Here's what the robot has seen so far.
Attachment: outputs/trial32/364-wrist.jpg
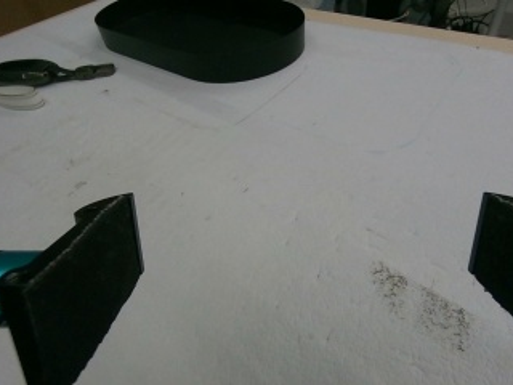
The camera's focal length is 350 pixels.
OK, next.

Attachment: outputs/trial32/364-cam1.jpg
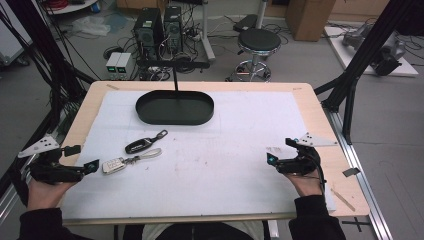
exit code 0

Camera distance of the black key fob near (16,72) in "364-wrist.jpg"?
The distance from the camera to the black key fob near (16,72) in "364-wrist.jpg" is 0.387 m.

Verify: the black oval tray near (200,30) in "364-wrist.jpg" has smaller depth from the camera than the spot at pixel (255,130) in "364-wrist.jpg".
No.

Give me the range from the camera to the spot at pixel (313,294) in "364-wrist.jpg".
The spot at pixel (313,294) in "364-wrist.jpg" sits 0.179 m from the camera.

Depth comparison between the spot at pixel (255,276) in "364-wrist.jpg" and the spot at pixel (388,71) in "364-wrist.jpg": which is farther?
As for the spot at pixel (255,276) in "364-wrist.jpg" and the spot at pixel (388,71) in "364-wrist.jpg", the farther away is the spot at pixel (388,71) in "364-wrist.jpg".

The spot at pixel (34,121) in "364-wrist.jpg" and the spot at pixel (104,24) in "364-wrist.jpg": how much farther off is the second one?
Seen from the camera, the spot at pixel (104,24) in "364-wrist.jpg" lies further off than the spot at pixel (34,121) in "364-wrist.jpg" by about 0.129 m.

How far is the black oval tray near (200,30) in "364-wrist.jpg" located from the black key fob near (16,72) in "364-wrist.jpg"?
Measured point to point, the black oval tray near (200,30) in "364-wrist.jpg" and the black key fob near (16,72) in "364-wrist.jpg" are 0.216 m apart.

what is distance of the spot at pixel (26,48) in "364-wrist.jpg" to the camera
The camera is separated from the spot at pixel (26,48) in "364-wrist.jpg" by 0.489 m.

